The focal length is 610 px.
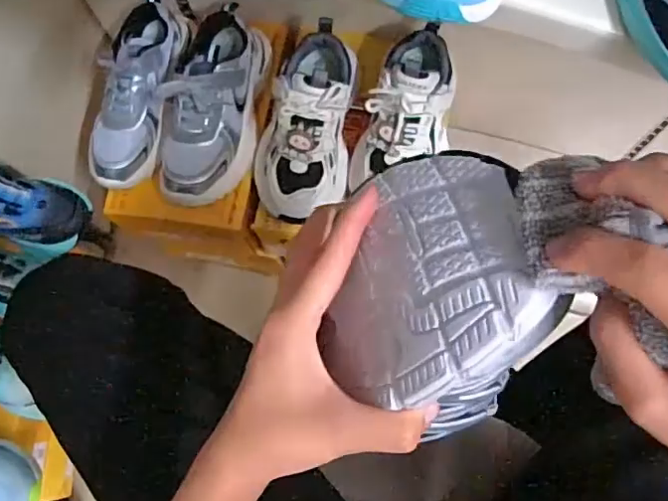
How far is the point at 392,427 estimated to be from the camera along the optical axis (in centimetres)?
25.0

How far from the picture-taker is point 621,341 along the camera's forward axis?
0.629 ft

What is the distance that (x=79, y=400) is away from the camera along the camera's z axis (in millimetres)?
448

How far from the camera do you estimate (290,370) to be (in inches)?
10.39

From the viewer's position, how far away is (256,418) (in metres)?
0.263

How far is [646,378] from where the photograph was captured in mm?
187

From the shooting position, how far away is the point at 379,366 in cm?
26.0

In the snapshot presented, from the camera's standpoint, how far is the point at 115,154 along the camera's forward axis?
71.7cm
